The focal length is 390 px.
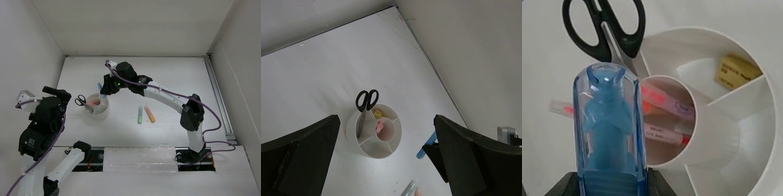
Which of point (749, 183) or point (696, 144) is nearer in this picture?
point (696, 144)

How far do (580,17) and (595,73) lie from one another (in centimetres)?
37.0

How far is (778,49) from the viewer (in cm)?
34.8

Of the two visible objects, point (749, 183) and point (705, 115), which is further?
point (749, 183)

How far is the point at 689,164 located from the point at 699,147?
0.014 m

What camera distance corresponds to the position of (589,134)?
0.122 m

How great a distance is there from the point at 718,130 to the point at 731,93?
30mm

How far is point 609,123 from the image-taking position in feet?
0.394

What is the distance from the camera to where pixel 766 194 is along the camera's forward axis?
324 millimetres

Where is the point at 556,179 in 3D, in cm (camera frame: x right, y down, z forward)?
(-11.2, 9.6, 43.6)

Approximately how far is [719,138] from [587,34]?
0.798 ft

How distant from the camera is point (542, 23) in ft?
1.636

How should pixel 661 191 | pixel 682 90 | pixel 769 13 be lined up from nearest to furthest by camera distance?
pixel 661 191
pixel 682 90
pixel 769 13

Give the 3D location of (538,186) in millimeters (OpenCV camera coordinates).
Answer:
(-138, 107, 448)

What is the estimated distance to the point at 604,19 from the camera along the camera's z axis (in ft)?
0.945

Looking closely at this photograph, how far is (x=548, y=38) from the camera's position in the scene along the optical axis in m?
0.488

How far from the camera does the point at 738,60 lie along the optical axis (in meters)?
0.308

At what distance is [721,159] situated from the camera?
0.981 ft

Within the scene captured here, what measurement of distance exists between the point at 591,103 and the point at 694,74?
24.6cm

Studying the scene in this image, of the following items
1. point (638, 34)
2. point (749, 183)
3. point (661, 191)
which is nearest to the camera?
point (661, 191)

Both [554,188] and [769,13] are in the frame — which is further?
[769,13]

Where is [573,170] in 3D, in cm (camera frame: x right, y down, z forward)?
(-8.9, 8.2, 42.7)

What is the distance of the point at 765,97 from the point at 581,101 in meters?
0.191
